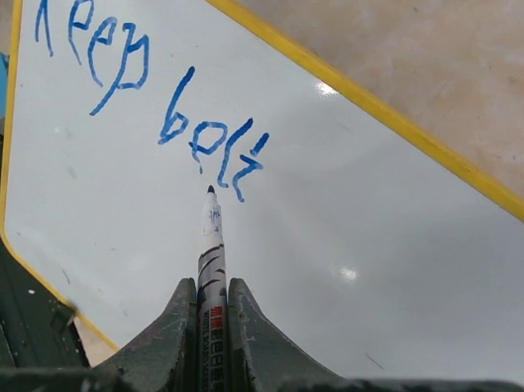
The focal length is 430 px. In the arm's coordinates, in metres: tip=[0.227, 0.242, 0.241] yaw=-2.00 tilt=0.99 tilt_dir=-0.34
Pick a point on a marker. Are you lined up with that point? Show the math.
Marker: pixel (209, 286)
Spot straight below the gripper: (258, 283)
Error right in the image ≈ 0.001 m
Error up in the image ≈ 0.000 m
Image right, in the arm's axes = (cos(yaw), sin(yaw)) = (cos(-2.00), sin(-2.00)) = (-0.416, -0.909)
Image up, in the arm's axes = (-sin(yaw), cos(yaw)) = (0.909, -0.416)
Move = error right × image right + error up × image up = 0.001 × (-0.416, -0.909) + 0.000 × (0.909, -0.416) = (0.000, -0.001) m
New position = tip + move = (0.227, 0.242) + (0.000, -0.001) = (0.227, 0.241) m
Length of the move = √(0.000² + (-0.001)²) = 0.001 m
Lined up (within 0.02 m)? 0.001 < 0.02, so yes
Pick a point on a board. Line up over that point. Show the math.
Board: pixel (416, 288)
Spot straight below the gripper: (258, 283)
Error right in the image ≈ 0.083 m
Error up in the image ≈ -0.002 m
Image right, in the arm's axes = (cos(yaw), sin(yaw)) = (cos(-2.00), sin(-2.00)) = (-0.416, -0.909)
Image up, in the arm's axes = (-sin(yaw), cos(yaw)) = (0.909, -0.416)
Move = error right × image right + error up × image up = 0.083 × (-0.416, -0.909) + (-0.002) × (0.909, -0.416) = (-0.036, -0.075) m
New position = tip + move = (0.227, 0.242) + (-0.036, -0.075) = (0.191, 0.167) m
Length of the move = √((-0.036)² + (-0.075)²) = 0.083 m
Lined up already (within 0.02 m)? 0.083 ≥ 0.02, so no
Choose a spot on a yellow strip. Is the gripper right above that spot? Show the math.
Yellow strip: pixel (8, 135)
Spot straight below the gripper: (258, 283)
Error right in the image ≈ -0.170 m
Error up in the image ≈ 0.104 m
Image right, in the arm's axes = (cos(yaw), sin(yaw)) = (cos(-2.00), sin(-2.00)) = (-0.416, -0.909)
Image up, in the arm's axes = (-sin(yaw), cos(yaw)) = (0.909, -0.416)
Move = error right × image right + error up × image up = -0.170 × (-0.416, -0.909) + 0.104 × (0.909, -0.416) = (0.165, 0.111) m
New position = tip + move = (0.227, 0.242) + (0.165, 0.111) = (0.392, 0.353) m
Length of the move = √(0.165² + 0.111²) = 0.199 m
Lined up (within 0.02 m)? 0.199 ≥ 0.02, so no
